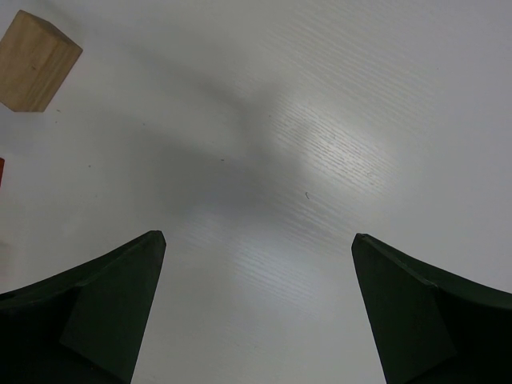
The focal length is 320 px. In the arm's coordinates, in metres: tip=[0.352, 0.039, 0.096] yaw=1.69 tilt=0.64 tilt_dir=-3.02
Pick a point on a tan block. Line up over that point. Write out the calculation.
Tan block: at (38, 55)
Where the gripper would land: (257, 192)
Gap right in the image ≈ -0.144 m
Gap up in the image ≈ 0.099 m
Image right, in the arm's axes = (cos(yaw), sin(yaw)) = (cos(1.69), sin(1.69)) = (-0.119, 0.993)
Image up, in the arm's axes = (-sin(yaw), cos(yaw)) = (-0.993, -0.119)
Move = gap right × image right + gap up × image up = -0.144 × (-0.119, 0.993) + 0.099 × (-0.993, -0.119) = (-0.081, -0.155) m
Goal = tip + move = (0.352, 0.039) + (-0.081, -0.155) = (0.271, -0.116) m
Length of the move = √((-0.081)² + (-0.155)²) = 0.175 m
Lined up already (within 0.02 m)? 0.175 ≥ 0.02, so no
